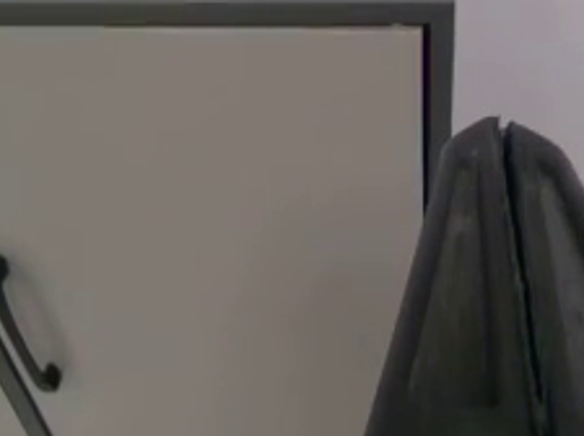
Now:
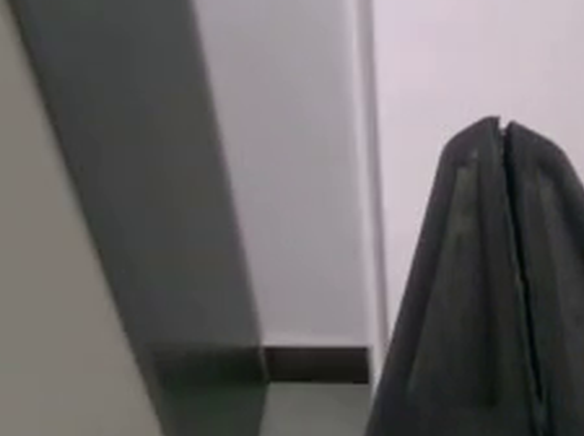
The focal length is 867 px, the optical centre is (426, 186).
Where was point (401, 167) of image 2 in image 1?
out of view
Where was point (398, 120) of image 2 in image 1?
out of view
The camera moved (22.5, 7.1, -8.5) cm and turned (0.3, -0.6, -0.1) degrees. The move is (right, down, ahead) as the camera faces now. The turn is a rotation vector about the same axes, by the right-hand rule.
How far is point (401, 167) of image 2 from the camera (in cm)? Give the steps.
Same point in image 1: out of view, so can't triangulate
Depth by eye ≈ 51.9 cm
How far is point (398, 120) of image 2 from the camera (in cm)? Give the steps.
Same point in image 1: out of view, so can't triangulate
Depth by eye ≈ 49.6 cm
